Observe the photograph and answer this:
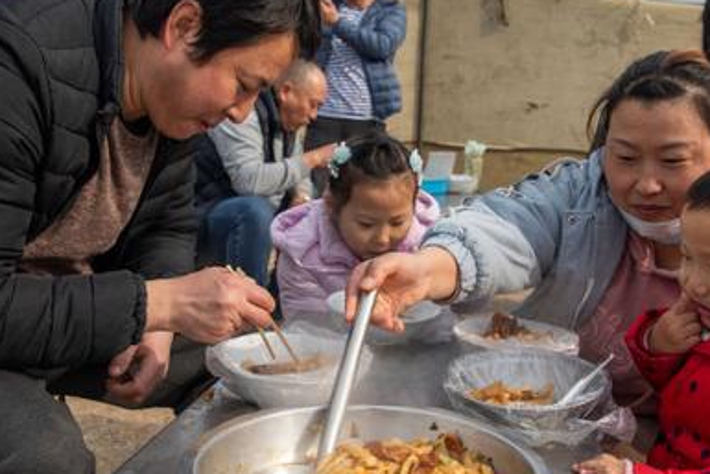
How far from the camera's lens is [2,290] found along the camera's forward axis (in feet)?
4.97

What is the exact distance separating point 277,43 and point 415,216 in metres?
1.80

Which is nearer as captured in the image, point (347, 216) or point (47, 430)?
point (47, 430)

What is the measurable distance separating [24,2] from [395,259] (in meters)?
0.93

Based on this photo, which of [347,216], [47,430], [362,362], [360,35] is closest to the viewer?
[47,430]

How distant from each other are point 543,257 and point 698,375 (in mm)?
563

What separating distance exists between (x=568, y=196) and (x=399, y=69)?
757cm

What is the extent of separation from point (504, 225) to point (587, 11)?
772 centimetres

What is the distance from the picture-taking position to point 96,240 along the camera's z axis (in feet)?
6.58

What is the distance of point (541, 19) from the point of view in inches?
361

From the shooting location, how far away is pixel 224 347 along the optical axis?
172 cm

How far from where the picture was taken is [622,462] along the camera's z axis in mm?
1328

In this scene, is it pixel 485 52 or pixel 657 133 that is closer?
pixel 657 133

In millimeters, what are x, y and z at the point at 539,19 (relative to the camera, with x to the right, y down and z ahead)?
(2048, -2410, 9168)

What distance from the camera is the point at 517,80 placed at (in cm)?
936

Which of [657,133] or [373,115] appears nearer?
[657,133]

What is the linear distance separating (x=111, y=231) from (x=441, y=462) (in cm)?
110

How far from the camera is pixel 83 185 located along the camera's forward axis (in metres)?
1.86

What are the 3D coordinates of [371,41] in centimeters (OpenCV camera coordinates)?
(12, -142, 606)

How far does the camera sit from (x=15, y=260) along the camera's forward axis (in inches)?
64.3

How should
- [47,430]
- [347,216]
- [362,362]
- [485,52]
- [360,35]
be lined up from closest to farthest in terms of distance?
1. [47,430]
2. [362,362]
3. [347,216]
4. [360,35]
5. [485,52]

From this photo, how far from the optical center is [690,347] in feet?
5.36

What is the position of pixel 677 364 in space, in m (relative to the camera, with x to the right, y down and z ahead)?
(0.67, 0.26, 1.68)
